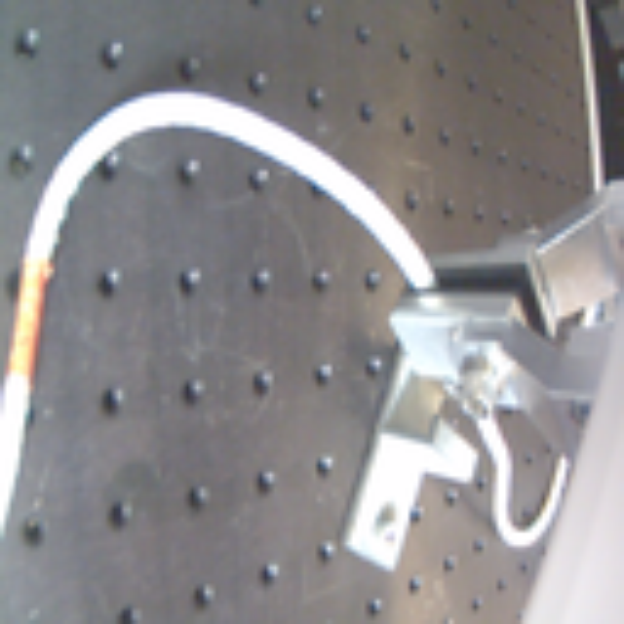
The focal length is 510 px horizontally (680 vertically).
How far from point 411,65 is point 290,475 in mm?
135

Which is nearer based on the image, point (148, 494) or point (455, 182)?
point (148, 494)

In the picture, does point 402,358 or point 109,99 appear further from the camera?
point 402,358

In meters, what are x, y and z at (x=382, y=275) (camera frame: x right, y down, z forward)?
(0.028, -0.010, 0.193)

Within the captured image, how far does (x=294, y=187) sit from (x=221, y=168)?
0.027 meters

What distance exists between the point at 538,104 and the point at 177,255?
0.766 feet

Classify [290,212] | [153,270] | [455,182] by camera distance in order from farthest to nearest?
1. [455,182]
2. [290,212]
3. [153,270]

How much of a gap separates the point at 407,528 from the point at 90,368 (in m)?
0.134

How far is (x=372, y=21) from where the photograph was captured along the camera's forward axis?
0.192 meters

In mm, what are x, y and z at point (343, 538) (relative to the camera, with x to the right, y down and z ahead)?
(13, 62, 179)

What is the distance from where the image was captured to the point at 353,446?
0.184 meters

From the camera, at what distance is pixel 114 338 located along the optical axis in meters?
0.133

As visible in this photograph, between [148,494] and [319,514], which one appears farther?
[319,514]

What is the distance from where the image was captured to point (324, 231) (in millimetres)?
177

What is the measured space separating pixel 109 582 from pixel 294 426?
0.231 ft

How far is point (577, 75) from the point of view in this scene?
0.316 metres

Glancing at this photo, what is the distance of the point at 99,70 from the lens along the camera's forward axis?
0.130 metres

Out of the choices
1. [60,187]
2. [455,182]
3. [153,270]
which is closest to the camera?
[60,187]

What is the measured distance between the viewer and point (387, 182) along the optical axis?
7.69 inches

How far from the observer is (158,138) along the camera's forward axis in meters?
0.140

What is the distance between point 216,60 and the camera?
0.497 ft

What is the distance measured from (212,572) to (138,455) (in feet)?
0.123

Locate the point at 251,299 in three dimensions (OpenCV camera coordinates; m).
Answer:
(-0.018, -0.003, 0.159)
